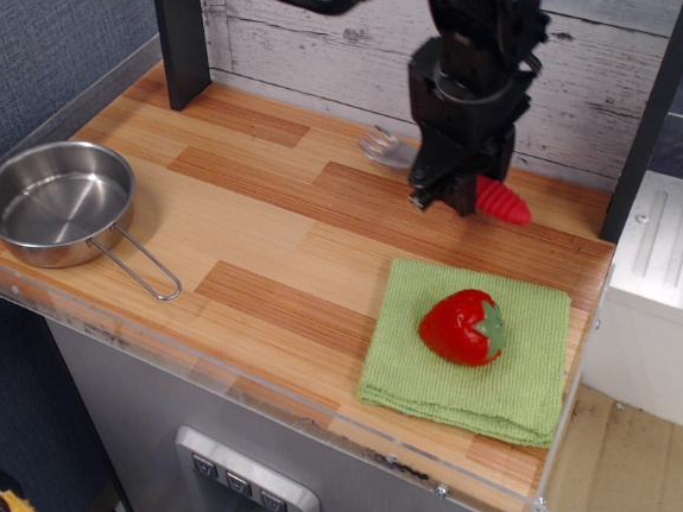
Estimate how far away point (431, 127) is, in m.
0.422
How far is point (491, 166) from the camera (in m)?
0.464
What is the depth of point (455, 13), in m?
0.357
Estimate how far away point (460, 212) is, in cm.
45.3
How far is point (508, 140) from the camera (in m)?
0.435
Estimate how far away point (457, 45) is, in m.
0.356
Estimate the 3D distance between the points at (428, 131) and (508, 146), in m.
0.056
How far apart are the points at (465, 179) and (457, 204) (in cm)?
2.6
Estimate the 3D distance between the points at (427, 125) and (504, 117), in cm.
4.4
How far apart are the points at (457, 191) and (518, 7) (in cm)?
12.8
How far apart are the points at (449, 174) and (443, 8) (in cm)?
9.9
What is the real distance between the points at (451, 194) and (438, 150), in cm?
3.4
